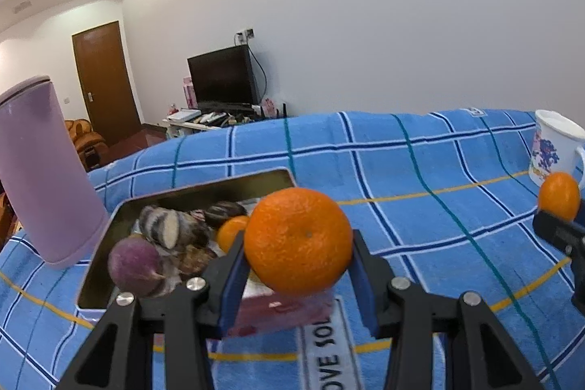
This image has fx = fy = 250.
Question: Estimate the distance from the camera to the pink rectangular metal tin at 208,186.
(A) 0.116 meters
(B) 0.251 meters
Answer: (B) 0.251 meters

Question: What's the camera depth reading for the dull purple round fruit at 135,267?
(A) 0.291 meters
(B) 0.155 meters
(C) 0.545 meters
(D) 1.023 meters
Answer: (B) 0.155 meters

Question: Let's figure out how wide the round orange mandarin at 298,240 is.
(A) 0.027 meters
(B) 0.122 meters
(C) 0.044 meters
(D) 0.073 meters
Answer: (C) 0.044 meters

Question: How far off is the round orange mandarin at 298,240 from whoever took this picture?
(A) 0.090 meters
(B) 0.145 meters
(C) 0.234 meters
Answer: (A) 0.090 meters

